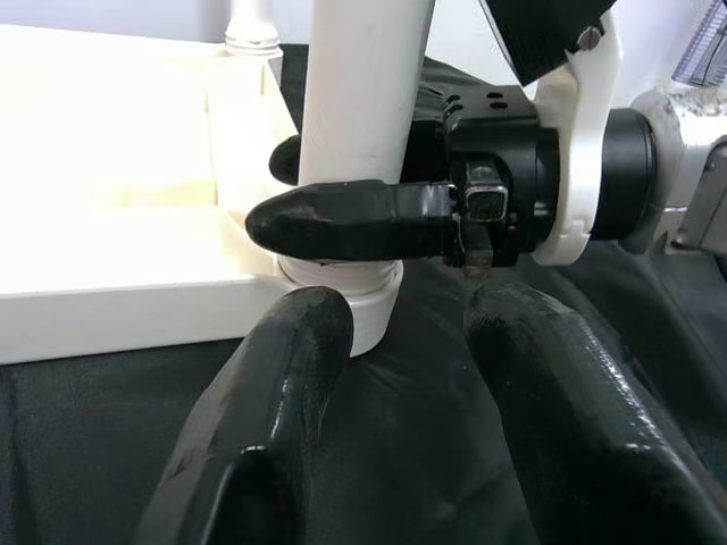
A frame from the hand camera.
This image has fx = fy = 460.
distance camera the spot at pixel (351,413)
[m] About 0.175 metres from the camera.
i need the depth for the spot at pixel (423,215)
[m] It's about 0.131 metres away.
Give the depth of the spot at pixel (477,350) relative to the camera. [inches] 3.8 inches from the camera.
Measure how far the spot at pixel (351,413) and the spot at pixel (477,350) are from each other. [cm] Around 9.0 centimetres.
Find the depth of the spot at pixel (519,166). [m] The depth is 0.134 metres.
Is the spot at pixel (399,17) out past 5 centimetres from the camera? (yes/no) Yes.
